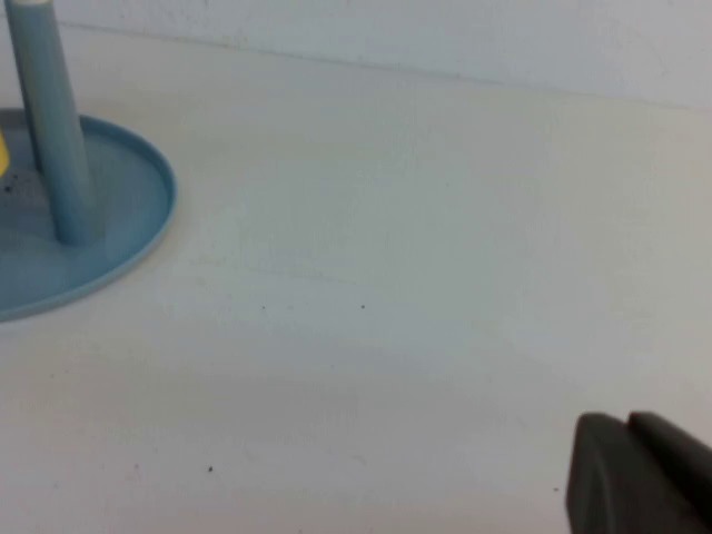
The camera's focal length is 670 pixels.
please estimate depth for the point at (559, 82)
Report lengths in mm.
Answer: I'd estimate 565 mm.
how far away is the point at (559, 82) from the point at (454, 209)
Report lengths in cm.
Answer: Close to 21.6 cm.
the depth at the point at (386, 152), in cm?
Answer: 46.3 cm from the camera.
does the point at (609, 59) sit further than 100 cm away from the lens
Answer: No.
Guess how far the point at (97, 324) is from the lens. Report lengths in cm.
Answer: I'd say 32.0 cm.
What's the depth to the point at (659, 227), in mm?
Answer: The point at (659, 227) sits about 434 mm away.
